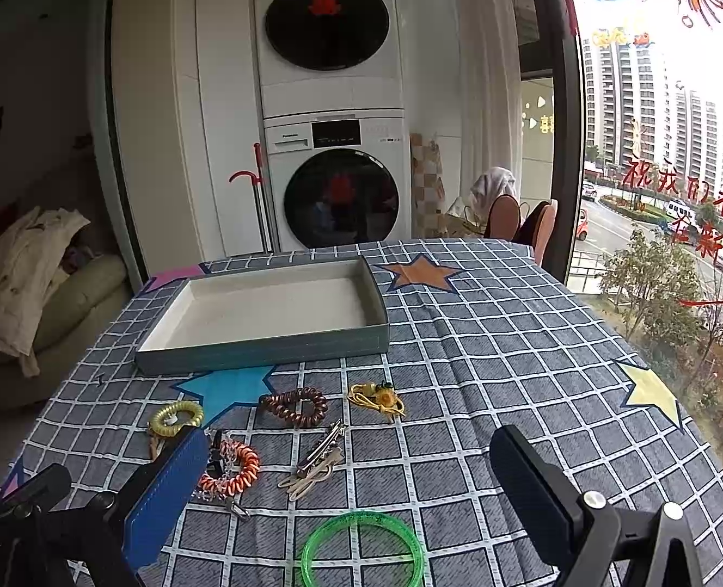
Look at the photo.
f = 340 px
<question>Point (374, 129) or the shallow grey tray located at (269, 350), which one's closer?</question>
<answer>The shallow grey tray located at (269, 350).</answer>
<question>What's the depth of the yellow charm located at (376, 400) in this frame? Use cm.</question>
<answer>29.0 cm.</answer>
<question>How much distance separates the camera from point (246, 297)? Use cm.</question>
<answer>49.5 cm.</answer>
<question>Estimate how far the shallow grey tray located at (269, 350) lies from point (381, 493) in the physical scene. Use cm.</question>
<answer>18.9 cm.</answer>
<question>Compare the depth of point (354, 473) and point (414, 126). Which is farther?</question>
<answer>Point (414, 126).</answer>
